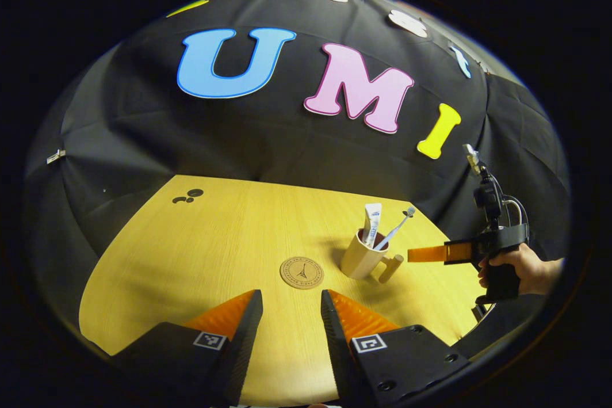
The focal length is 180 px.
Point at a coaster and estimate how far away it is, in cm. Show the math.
Location: (302, 272)
Edge pixels: (279, 270), (324, 276)
Size in the image = √((324 − 279)² + (276 − 270)²) = 45 px
Physical size ≈ 9.4 cm
Distance = focal length × physical size ÷ size in the image = 180 × 9.4 ÷ 45 = 37.6 cm
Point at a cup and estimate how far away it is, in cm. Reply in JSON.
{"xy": [360, 256], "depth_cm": 34.4}
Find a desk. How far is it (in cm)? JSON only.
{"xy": [204, 247], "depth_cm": 36.6}
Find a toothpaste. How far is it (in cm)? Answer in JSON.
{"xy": [371, 221], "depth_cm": 33.8}
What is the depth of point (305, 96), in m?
0.453
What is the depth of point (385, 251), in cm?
32.8
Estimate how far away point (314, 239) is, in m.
0.471
